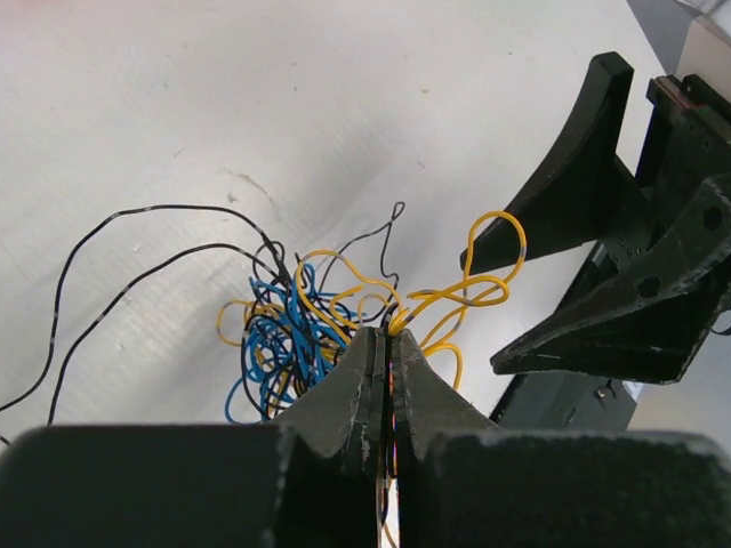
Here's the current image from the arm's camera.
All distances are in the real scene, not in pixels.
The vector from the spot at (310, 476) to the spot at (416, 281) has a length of 30.8 cm.
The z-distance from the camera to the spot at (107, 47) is 26.9 cm.
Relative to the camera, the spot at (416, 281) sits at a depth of 34.7 cm.
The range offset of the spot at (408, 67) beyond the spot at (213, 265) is 8.5 cm.
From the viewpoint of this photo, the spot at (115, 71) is 27.0 cm away.
